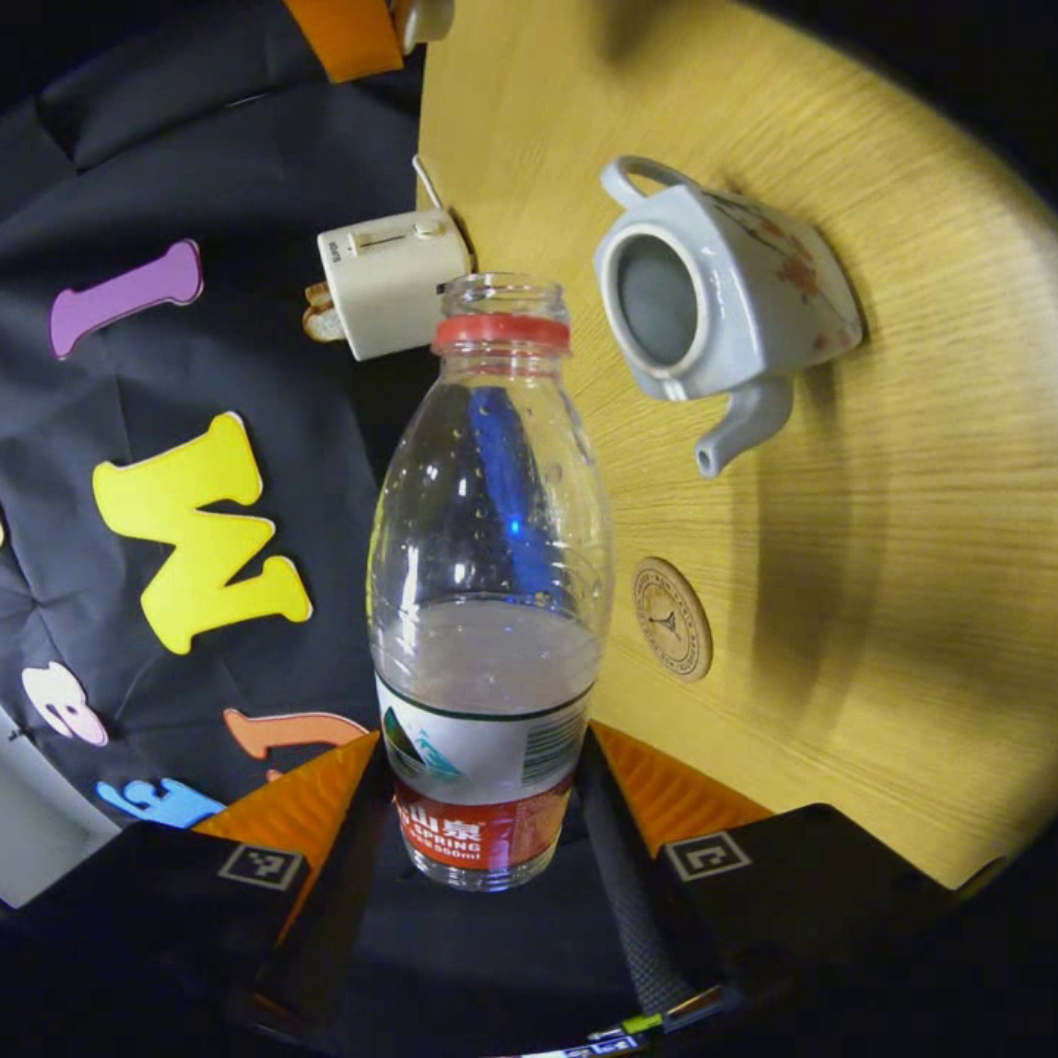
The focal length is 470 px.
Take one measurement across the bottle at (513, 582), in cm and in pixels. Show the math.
Physical size ≈ 5.3 cm
Endpoints: (368, 582), (612, 582)
Size in pixels = 612 − 368 = 244 px
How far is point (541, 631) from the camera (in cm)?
9.3
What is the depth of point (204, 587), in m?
0.65
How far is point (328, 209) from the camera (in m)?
0.54
